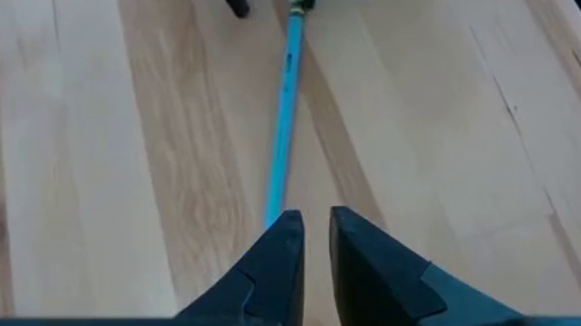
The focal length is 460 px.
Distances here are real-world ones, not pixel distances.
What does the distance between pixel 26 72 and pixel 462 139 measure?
25.5 centimetres

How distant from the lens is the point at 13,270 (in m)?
0.239

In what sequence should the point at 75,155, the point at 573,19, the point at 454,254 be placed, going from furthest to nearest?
the point at 75,155 → the point at 573,19 → the point at 454,254

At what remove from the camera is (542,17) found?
9.14 inches

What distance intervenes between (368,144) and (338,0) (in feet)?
0.279

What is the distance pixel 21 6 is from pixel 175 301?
218mm

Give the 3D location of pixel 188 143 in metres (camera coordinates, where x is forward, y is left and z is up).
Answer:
(0.243, 0.055, 0.011)

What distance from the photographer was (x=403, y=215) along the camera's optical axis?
0.711 ft

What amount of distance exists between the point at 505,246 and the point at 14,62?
11.57 inches

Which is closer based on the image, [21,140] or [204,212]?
[204,212]

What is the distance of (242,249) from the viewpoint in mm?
224

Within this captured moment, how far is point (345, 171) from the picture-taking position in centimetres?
22.6

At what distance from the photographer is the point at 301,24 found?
25.0cm

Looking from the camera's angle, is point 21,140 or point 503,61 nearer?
point 503,61

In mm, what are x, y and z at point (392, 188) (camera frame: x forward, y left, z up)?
(221, -48, -12)

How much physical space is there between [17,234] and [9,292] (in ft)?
0.100

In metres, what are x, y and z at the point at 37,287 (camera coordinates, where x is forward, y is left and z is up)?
(0.235, 0.133, -0.065)

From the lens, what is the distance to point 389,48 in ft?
0.787

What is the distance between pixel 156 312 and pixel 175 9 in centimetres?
17.1

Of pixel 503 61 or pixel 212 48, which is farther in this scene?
pixel 212 48

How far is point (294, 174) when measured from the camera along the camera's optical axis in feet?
0.754

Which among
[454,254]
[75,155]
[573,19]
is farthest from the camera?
[75,155]

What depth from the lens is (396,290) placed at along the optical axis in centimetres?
6.8
